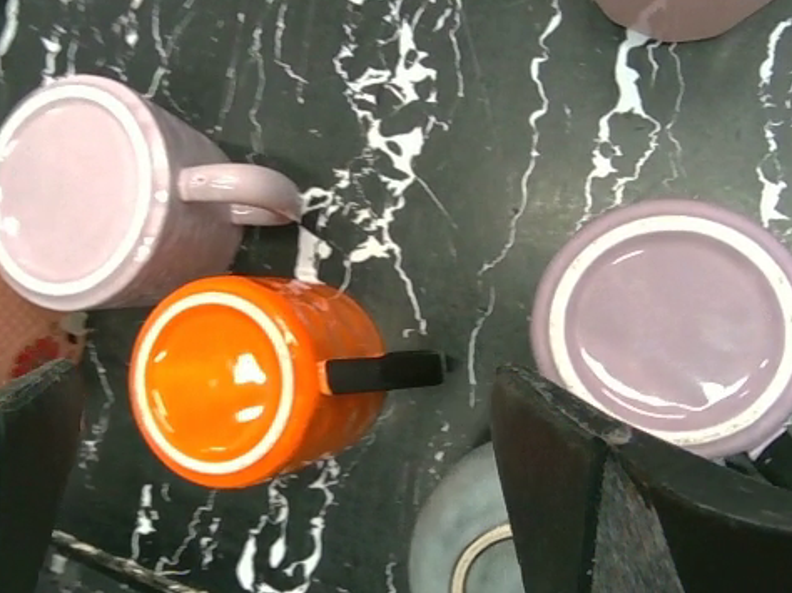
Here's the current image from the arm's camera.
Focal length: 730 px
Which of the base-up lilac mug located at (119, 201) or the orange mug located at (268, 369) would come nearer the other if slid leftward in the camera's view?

The orange mug

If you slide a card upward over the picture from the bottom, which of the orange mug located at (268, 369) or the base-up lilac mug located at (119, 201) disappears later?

The base-up lilac mug

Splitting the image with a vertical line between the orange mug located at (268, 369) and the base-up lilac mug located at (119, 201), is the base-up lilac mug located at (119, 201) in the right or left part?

Left

